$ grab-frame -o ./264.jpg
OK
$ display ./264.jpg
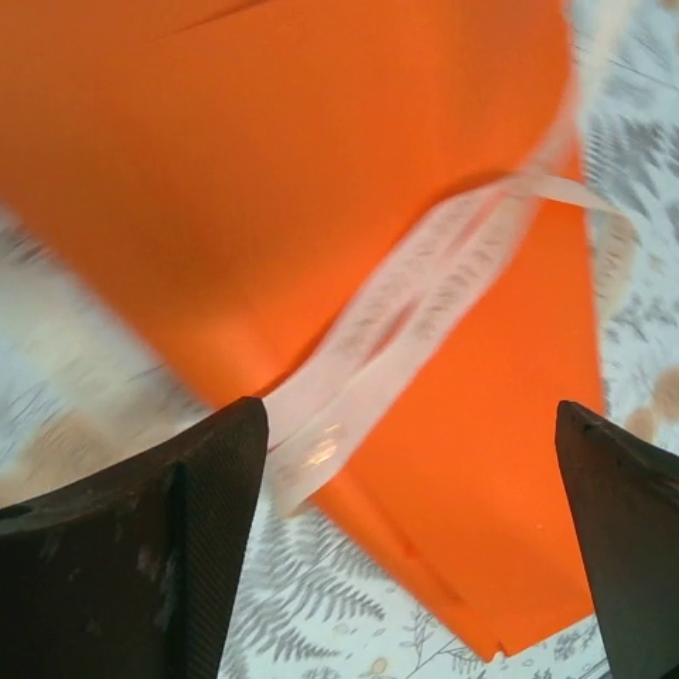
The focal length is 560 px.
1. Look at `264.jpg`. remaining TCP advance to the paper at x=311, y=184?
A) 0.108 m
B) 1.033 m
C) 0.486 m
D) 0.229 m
A
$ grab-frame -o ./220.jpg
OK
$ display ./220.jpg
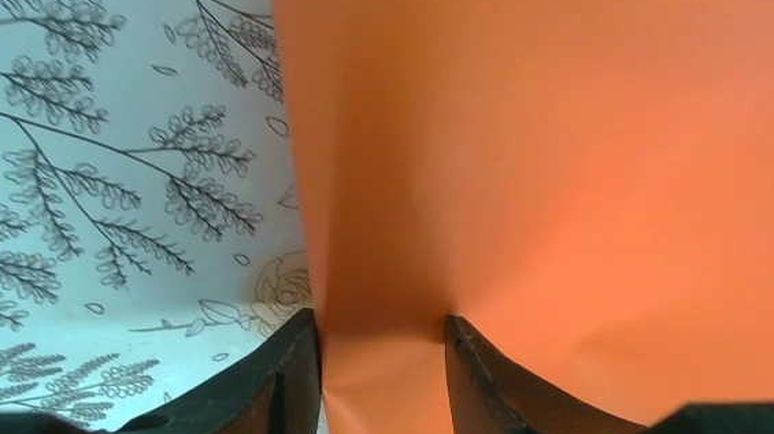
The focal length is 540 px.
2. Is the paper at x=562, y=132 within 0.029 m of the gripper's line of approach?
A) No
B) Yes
A
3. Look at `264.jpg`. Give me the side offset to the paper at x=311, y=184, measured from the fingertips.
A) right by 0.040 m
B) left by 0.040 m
B
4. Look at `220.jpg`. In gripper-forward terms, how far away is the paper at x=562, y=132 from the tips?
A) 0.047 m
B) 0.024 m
A
